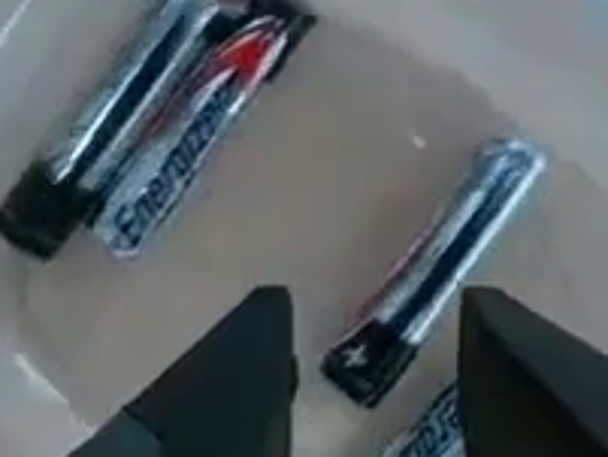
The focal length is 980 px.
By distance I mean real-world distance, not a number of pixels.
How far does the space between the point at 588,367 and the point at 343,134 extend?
2.63 inches

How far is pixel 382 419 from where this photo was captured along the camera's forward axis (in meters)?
0.15

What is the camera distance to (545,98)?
0.472 ft

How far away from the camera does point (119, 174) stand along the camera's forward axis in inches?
5.47

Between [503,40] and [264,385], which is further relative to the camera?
[503,40]

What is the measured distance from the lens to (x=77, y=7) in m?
0.14

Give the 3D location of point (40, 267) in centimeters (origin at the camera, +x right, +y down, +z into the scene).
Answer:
(-3.8, 0.6, 14.4)

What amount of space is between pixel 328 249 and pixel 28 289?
44 mm

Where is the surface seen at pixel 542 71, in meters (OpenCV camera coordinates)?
(0.035, -0.023, 0.143)

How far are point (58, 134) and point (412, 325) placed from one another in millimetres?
58

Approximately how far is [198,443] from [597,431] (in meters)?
0.03

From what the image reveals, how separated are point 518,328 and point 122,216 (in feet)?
0.21

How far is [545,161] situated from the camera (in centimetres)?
14.5

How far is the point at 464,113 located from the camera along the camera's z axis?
0.14 meters

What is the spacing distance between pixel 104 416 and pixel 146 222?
3.0 cm

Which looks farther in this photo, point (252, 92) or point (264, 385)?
point (252, 92)

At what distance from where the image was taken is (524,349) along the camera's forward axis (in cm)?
8.9

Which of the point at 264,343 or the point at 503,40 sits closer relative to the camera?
the point at 264,343

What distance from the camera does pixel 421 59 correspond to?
0.467ft

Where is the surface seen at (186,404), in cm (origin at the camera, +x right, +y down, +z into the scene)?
(-0.9, 1.3, 7.7)

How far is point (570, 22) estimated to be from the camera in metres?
0.14
